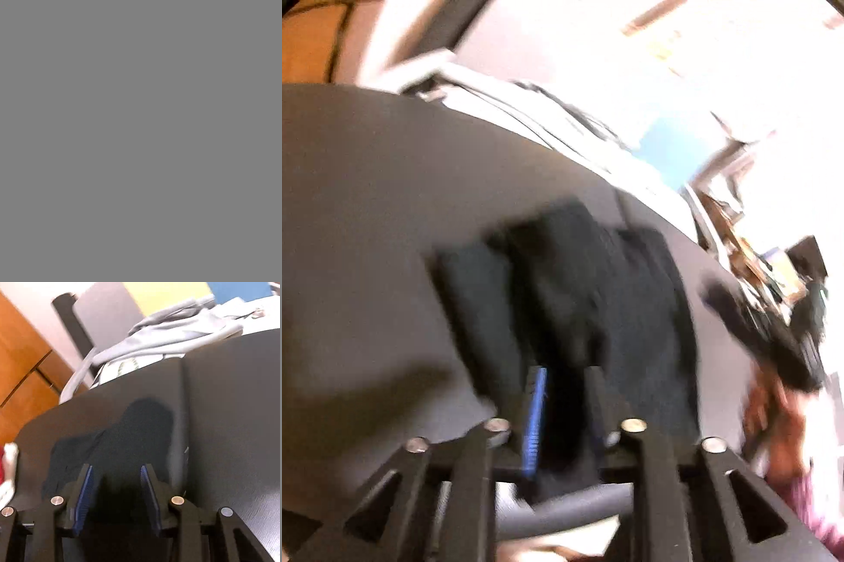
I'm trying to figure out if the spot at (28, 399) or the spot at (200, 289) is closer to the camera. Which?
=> The spot at (200, 289).
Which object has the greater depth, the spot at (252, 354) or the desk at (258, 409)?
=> The spot at (252, 354).
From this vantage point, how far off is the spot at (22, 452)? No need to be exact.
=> 0.51 metres.
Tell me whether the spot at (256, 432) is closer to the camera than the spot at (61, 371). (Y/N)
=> Y.
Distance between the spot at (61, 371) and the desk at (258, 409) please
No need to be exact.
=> 1.45 metres.
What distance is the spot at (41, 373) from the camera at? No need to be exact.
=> 1.11 metres.
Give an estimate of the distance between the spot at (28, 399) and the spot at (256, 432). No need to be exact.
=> 1.24 metres.
